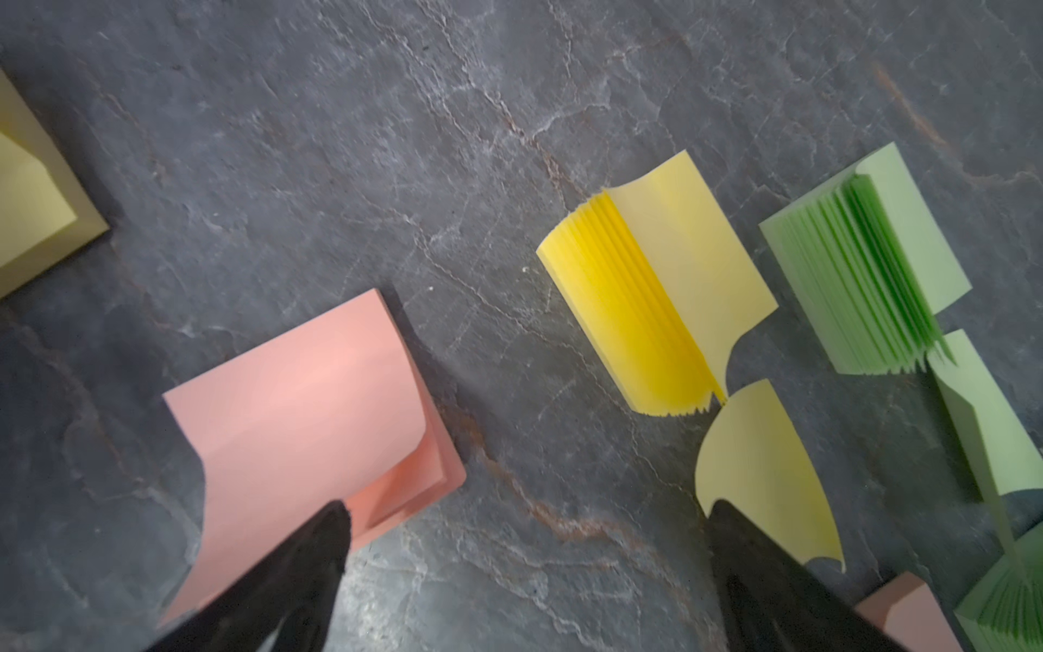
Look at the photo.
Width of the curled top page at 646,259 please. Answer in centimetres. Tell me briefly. The curled top page at 646,259: about 7.8 cm.
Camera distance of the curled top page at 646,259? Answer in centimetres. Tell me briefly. Close to 12.4 cm.
